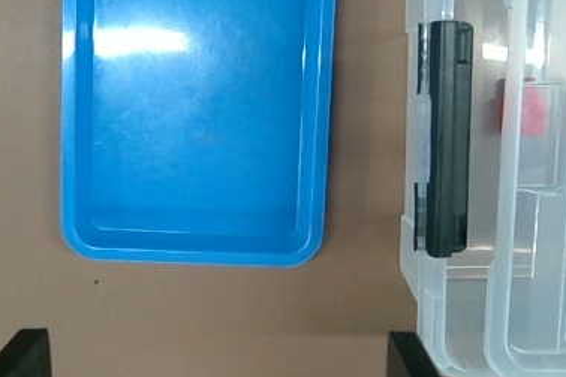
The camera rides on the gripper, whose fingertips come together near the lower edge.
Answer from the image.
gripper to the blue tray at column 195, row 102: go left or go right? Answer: left
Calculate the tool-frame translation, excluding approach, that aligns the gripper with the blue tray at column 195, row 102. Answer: 5.1 cm left, then 7.0 cm up
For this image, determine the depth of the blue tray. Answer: approximately 59.7 cm
